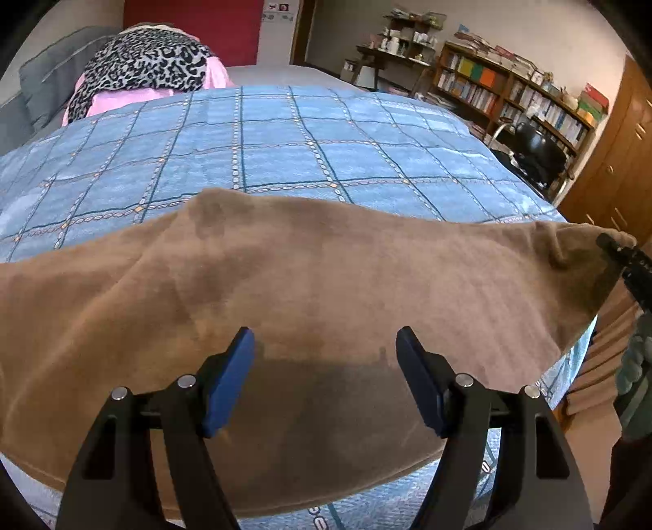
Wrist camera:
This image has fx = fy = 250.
What's the range from the camera to the point at (379, 78) (mm)? Return JSON. -> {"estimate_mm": 2649}
What's the range from the camera to the bed at (286, 135) (mm)? Return JSON. -> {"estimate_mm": 408}
What's the range from the camera to the point at (247, 162) (mm)? Return JSON. -> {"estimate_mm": 332}
What's the range from the camera to the point at (157, 152) (mm)? Return JSON. -> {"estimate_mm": 319}
What's the range from the camera to the point at (347, 288) (mm)? Return JSON. -> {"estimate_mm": 182}
What's the range from the camera to the point at (224, 123) (mm)? Return JSON. -> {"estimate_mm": 411}
Camera distance of the point at (258, 410) (mm)? Return JSON. -> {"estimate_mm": 123}
